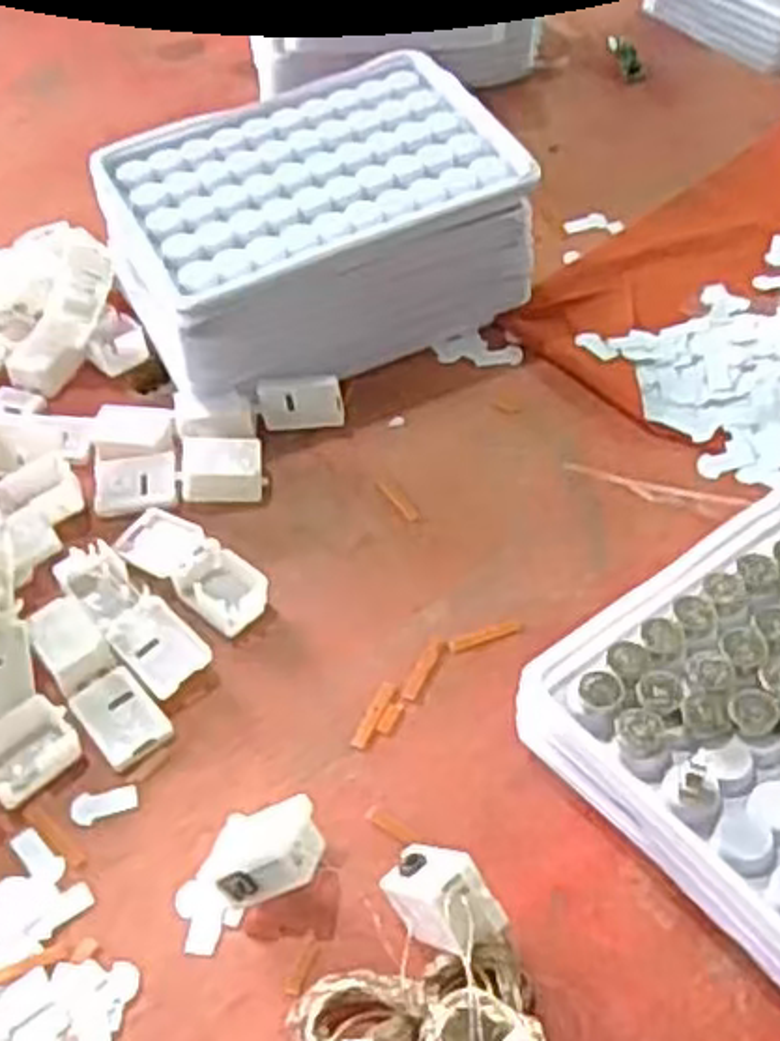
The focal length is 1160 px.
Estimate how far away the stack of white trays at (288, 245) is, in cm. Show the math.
Endpoints: (124, 298), (538, 163)
Physical span ≈ 15.6 cm
Apparent span = sqrt((538 - 124)^2 + (298 - 163)^2) = 435 px
Depth = focal length * physical span / apparent span = 1160 * 15.6 / 435 = 41.6 cm
